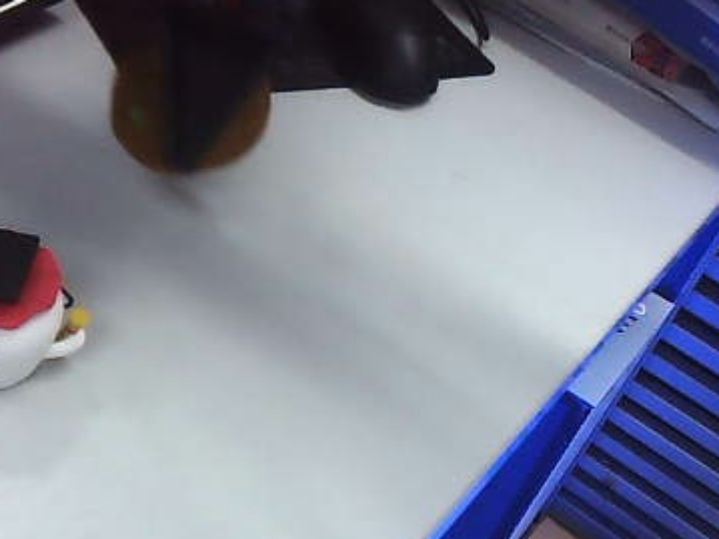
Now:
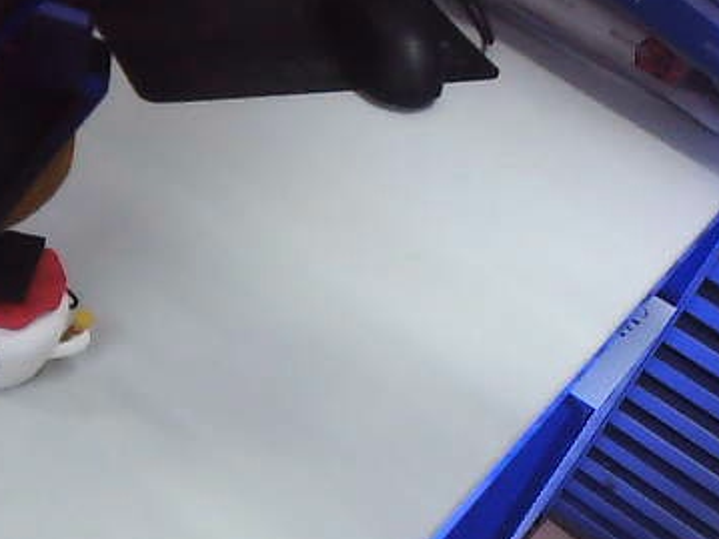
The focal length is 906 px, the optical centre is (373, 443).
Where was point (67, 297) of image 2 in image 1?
[61, 296]
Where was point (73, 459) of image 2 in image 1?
[69, 460]
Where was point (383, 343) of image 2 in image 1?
[380, 342]
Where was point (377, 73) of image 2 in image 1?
[373, 70]
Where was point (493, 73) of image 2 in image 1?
[489, 69]
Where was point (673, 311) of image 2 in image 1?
[671, 307]
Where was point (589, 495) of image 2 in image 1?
[588, 493]
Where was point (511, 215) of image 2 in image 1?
[508, 212]
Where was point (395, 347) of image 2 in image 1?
[392, 346]
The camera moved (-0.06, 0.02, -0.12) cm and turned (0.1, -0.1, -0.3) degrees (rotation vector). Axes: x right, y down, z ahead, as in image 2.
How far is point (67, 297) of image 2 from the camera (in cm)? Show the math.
In image 1: (61, 296)
Lens distortion: small
With the camera's turn undone = (61, 296) rotated by (-0.1, 0.1, 0.3) degrees = (64, 296)
Shift in x = 64 - 67 = -3 px, too small to triangulate
Depth ≈ 34.1 cm
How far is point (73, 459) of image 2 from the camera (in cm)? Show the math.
In image 1: (69, 460)
Lens distortion: small
With the camera's turn undone = (69, 460) rotated by (-0.1, 0.1, 0.3) degrees = (71, 460)
Shift in x = 71 - 73 = -2 px, too small to triangulate
Depth ≈ 34.1 cm
